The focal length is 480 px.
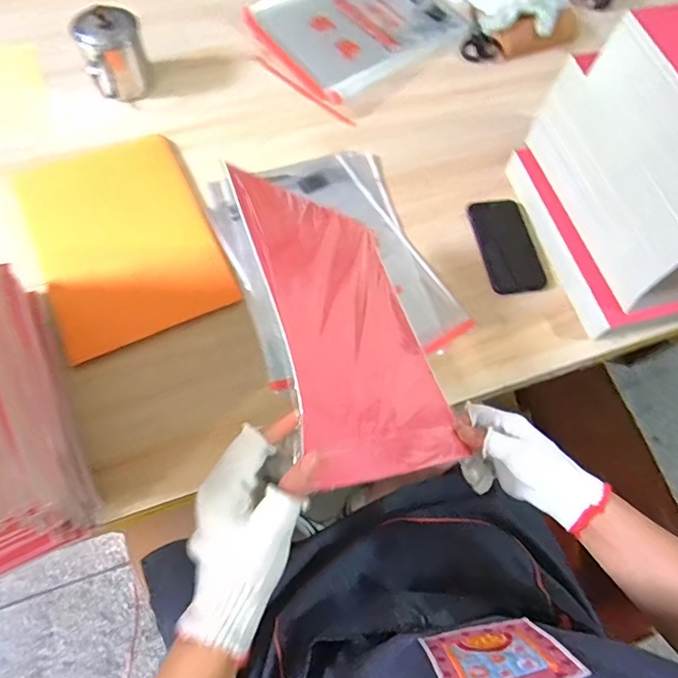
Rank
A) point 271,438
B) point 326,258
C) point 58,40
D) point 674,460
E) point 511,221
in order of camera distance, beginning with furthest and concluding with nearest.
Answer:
point 674,460
point 58,40
point 511,221
point 326,258
point 271,438

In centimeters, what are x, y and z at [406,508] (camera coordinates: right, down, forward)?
(8.2, 20.7, 58.8)

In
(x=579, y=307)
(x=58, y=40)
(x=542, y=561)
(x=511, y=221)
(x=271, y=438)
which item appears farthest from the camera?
(x=58, y=40)

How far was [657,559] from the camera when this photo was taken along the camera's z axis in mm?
408

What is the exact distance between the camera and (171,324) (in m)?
0.580

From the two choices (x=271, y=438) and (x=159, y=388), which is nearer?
(x=271, y=438)

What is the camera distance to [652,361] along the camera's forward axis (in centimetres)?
156.9

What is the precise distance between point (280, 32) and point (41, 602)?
1334 millimetres

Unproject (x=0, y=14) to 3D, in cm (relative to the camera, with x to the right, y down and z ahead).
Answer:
(-57.7, -55.3, 81.9)

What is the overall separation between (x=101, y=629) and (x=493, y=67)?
144.1cm

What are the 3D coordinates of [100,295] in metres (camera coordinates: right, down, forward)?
(-0.289, -0.052, 0.582)

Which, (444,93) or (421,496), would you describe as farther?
(444,93)

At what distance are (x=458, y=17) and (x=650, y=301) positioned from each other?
2.118 feet

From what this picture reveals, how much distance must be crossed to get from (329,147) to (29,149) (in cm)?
44.2

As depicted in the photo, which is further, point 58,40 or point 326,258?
point 58,40

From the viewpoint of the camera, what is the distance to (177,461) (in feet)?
1.870

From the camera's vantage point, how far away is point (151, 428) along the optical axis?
56.7cm

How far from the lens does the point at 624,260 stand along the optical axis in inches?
22.96

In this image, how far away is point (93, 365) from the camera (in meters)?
0.549

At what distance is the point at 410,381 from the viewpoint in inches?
19.07

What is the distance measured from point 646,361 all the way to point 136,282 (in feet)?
5.210

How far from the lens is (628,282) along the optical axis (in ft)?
1.948
